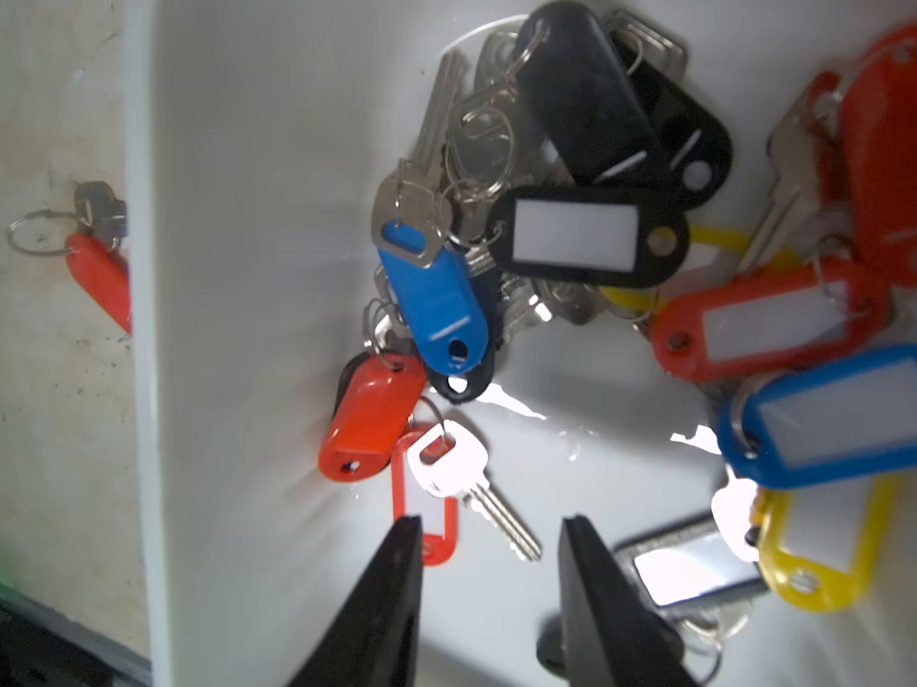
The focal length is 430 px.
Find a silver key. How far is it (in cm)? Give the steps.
Location: (452, 476)
Opposite edges: (422, 436), (542, 555)
Size in the image = √((542 − 422)² + (555 − 436)²) = 169 px
Physical size ≈ 5.2 cm
Depth = focal length × physical size ÷ size in the image = 430 × 5.2 ÷ 169 = 13.2 cm
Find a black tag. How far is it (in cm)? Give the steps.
Location: (600, 236)
Opposite edges: (487, 234), (688, 238)
Size in the image = √((688 − 487)² + (238 − 234)²) = 201 px
Physical size ≈ 4.7 cm
Depth = focal length × physical size ÷ size in the image = 430 × 4.7 ÷ 201 = 10.1 cm
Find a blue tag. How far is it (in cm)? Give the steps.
Location: (443, 315)
Opposite edges: (404, 318), (473, 291)
Size in the image = √((473 − 404)² + (318 − 291)²) = 74 px
Physical size ≈ 2.1 cm
Depth = focal length × physical size ÷ size in the image = 430 × 2.1 ÷ 74 = 12.2 cm
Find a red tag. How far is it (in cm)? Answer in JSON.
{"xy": [414, 500], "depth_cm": 14.5}
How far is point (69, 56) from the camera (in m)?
0.152
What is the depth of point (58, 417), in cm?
20.3
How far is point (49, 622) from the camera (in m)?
0.249
